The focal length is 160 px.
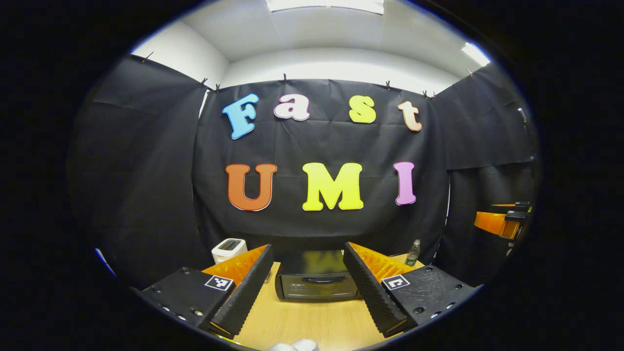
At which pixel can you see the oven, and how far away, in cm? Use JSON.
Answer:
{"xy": [317, 281], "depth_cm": 35.3}

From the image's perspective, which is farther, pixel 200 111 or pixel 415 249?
pixel 200 111

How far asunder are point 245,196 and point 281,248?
1.219 feet

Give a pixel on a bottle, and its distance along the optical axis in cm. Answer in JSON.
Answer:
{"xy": [412, 252], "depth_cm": 49.1}

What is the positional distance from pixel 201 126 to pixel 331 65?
43.50 inches

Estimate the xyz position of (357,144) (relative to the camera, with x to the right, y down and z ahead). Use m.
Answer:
(0.268, -0.224, 0.834)

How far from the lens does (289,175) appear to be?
0.809m

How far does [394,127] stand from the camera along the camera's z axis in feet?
2.743

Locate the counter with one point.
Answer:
(312, 321)

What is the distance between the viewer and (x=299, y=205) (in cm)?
78.8

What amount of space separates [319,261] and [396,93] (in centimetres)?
127.7

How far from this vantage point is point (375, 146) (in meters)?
0.836

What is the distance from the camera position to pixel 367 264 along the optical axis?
9.8 cm

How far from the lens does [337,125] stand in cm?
83.8

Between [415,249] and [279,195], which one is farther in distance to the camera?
[279,195]

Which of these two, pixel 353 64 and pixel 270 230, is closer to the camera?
pixel 270 230

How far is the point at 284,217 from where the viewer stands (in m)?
0.777

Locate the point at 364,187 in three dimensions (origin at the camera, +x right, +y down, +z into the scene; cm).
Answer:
(29.4, 5.3, 80.9)

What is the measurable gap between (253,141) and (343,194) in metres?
0.604

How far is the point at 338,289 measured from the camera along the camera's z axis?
0.379m
